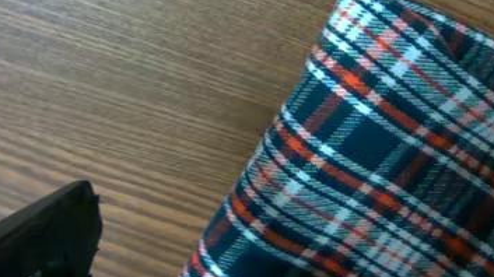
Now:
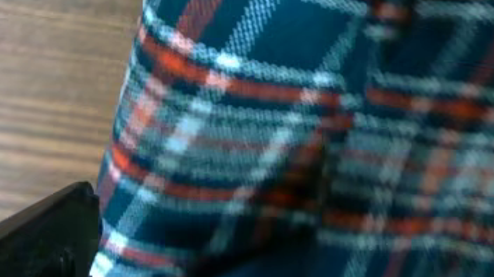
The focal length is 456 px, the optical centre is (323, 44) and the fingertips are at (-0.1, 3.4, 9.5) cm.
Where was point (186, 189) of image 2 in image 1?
[275, 237]
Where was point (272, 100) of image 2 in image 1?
[345, 182]
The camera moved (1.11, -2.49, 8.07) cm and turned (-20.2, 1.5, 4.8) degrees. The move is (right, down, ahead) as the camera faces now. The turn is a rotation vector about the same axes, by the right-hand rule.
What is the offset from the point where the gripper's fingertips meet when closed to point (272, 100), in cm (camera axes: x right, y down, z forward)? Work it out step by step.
Same point in image 1: (345, 182)
Lens distortion: small
With the camera's turn undone = (345, 182) rotated by (20.2, -1.5, -4.8) degrees = (337, 16)
Parallax in y = 16 - 100 = -84 px
Pixels from centre = 16 - 44 = -28 px
Depth = (focal length * move down - pixels from centre * move ahead) / parallax = (456 * (-2.49) - (-28) * 8.07) / (-84) = (-1135.44 - (-225.96)) / (-84) = -909.48 / (-84) = 10.8 cm
Right of the camera = (x - centre x) * depth / focal length = (272 - 323) * 10.8 / 456 = -1.2 cm
Down from the camera = (y - centre y) * depth / focal length = (100 - 44) * 10.8 / 456 = 1.3 cm
Offset = (right, down, depth) - fingertips = (-1.2, 1.3, 10.8) - (-0.1, 3.4, 9.5) = (-1.1, -2.1, 1.3) cm
Would the fingertips close on that exact spot? no
